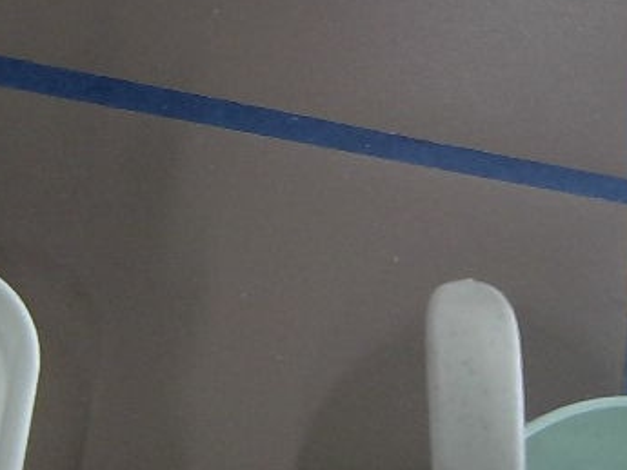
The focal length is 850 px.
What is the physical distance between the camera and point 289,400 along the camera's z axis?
285 millimetres

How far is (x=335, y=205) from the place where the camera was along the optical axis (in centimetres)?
29.7

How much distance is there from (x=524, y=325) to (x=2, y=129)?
188mm

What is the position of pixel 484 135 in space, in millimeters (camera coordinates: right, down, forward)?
(64, -37, 310)

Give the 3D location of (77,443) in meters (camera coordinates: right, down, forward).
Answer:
(-0.072, 0.064, 0.272)

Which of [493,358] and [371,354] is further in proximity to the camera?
[371,354]

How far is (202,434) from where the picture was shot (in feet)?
0.915

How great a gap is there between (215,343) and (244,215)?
0.044m

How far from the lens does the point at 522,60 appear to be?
1.040 feet

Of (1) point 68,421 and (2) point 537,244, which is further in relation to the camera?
(2) point 537,244

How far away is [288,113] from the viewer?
0.979 feet

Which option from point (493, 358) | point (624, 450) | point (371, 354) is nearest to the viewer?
point (493, 358)

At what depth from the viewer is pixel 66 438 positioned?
27.2 cm

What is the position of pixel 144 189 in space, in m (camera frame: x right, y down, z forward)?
(-0.055, -0.015, 0.287)

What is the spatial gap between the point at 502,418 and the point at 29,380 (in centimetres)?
19.0

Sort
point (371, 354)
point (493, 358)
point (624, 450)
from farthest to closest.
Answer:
1. point (371, 354)
2. point (624, 450)
3. point (493, 358)

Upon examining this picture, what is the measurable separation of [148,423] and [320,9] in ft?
0.505

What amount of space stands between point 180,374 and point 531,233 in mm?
134

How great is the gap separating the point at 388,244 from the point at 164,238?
0.076m

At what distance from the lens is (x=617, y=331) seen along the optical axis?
0.308m

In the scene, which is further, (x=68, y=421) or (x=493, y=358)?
(x=68, y=421)

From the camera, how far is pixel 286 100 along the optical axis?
0.299 meters

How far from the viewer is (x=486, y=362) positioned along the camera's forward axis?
0.111 m
